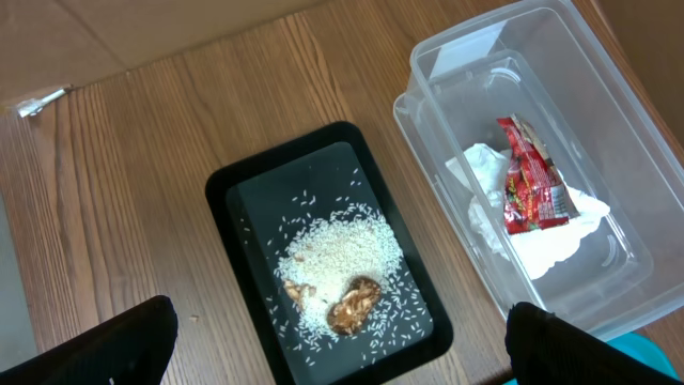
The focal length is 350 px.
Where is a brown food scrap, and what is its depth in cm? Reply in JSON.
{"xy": [350, 311], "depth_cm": 38.0}
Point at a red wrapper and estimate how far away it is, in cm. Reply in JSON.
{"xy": [538, 206], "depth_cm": 35.9}
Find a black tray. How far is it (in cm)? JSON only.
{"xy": [314, 165], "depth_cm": 42.3}
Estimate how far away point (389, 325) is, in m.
0.388
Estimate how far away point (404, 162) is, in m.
0.428
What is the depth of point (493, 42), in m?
0.400
